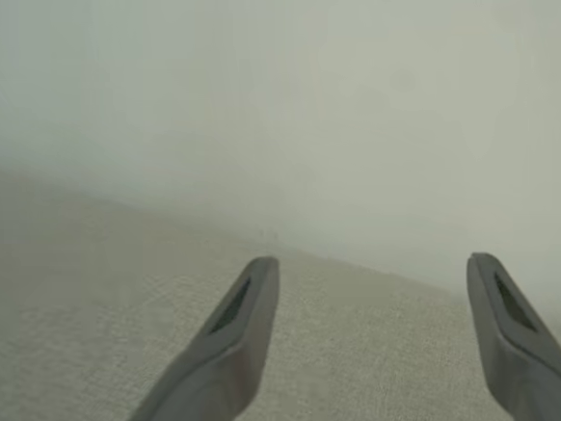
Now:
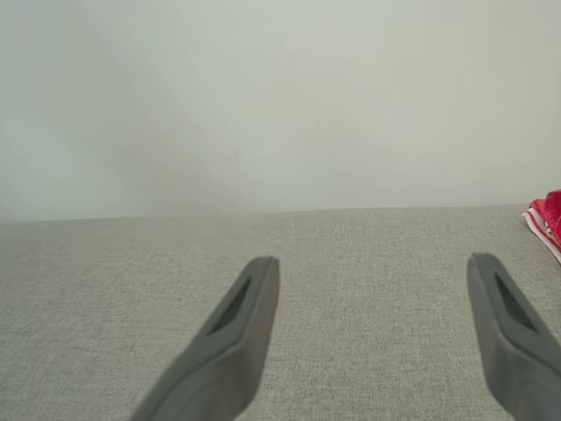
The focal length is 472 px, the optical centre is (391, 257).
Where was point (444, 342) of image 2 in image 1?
out of view
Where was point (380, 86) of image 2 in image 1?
[468, 154]
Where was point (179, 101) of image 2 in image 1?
[264, 114]
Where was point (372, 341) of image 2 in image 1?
out of view
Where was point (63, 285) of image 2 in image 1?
[79, 300]
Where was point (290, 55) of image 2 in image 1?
[386, 100]
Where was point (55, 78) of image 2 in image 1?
[154, 60]
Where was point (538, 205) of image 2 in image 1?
out of view
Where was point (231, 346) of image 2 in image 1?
on the gripper
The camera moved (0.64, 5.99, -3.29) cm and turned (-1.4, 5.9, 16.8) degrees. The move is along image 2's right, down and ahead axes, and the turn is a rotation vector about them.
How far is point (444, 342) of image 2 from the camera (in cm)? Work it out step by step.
Match in image 1: out of view, so can't triangulate
Depth ≈ 25.3 cm
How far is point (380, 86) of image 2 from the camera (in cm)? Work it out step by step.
Match in image 1: (468, 154)
Lens distortion: small
With the camera's turn undone = (468, 154) rotated by (1.4, -5.9, -16.8) degrees = (385, 132)
Parallax in y = 132 − 86 = 46 px
Pixels from centre = 132 − 257 = -125 px
Depth = (focal length × move down − pixels from centre × move ahead) ÷ parallax = (472 × 5.99 − (-125) × (-3.29)) ÷ 46 = (2827.28 − 411.25) ÷ 46 = 2416.03 ÷ 46 = 52.5 cm
